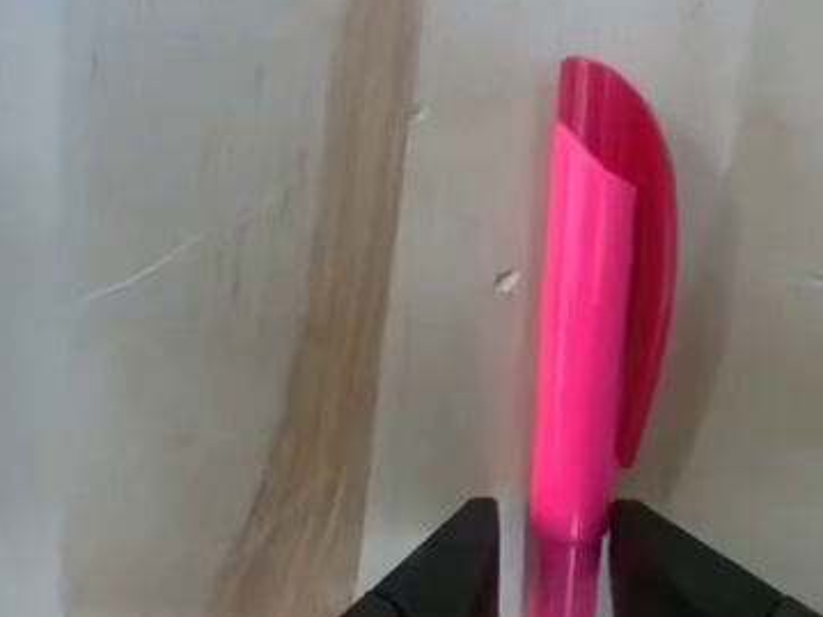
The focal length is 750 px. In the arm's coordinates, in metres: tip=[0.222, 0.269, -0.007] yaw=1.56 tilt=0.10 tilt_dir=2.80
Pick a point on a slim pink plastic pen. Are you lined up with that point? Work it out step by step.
Slim pink plastic pen: pixel (590, 358)
Going straight down, the gripper lands at: (566, 537)
Error right in the image: about 0.002 m
Error up in the image: about 0.028 m
Image right, in the arm's axes = (cos(yaw), sin(yaw)) = (cos(1.56), sin(1.56)) = (0.011, 1.000)
Image up, in the arm's axes = (-sin(yaw), cos(yaw)) = (-1.000, 0.011)
Move = error right * image right + error up * image up = 0.002 * (0.011, 1.000) + 0.028 * (-1.000, 0.011) = (-0.028, 0.002) m
New position = tip + move = (0.222, 0.269) + (-0.028, 0.002) = (0.194, 0.271) m
Distance to move = sqrt((-0.028)^2 + 0.002^2) = 0.028 m
Lined up (within 0.02 m)? 0.028 >= 0.02, so no
